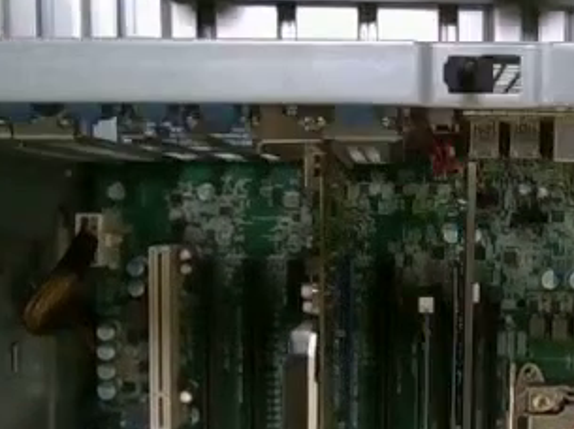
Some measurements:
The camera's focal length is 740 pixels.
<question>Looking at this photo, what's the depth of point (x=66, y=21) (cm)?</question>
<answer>around 38.8 centimeters</answer>
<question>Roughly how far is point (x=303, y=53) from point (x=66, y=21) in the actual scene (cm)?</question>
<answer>around 22.8 centimeters</answer>
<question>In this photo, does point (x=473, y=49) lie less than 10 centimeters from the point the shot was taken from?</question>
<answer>no</answer>
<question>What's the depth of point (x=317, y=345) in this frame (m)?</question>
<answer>around 0.280 meters</answer>
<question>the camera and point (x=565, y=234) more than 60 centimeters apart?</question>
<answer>no</answer>
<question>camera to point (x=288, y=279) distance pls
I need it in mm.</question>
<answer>around 347 millimeters</answer>
